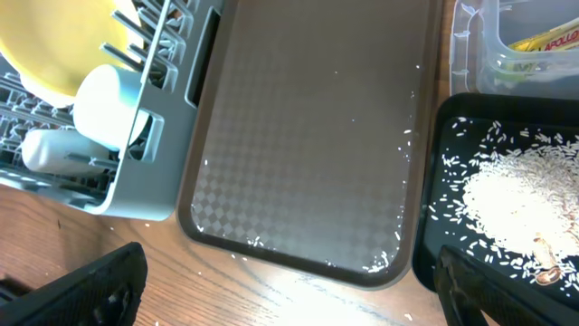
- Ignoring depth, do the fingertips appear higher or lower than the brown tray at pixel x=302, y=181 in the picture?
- Lower.
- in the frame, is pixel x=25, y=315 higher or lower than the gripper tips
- Lower.
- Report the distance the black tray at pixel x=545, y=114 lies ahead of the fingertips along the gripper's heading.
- Around 201 mm.
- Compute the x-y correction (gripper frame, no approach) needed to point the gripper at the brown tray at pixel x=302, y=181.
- Right by 17 mm, down by 98 mm.
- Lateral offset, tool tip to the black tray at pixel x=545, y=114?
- Right by 246 mm.
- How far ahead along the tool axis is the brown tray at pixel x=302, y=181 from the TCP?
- Around 242 mm.
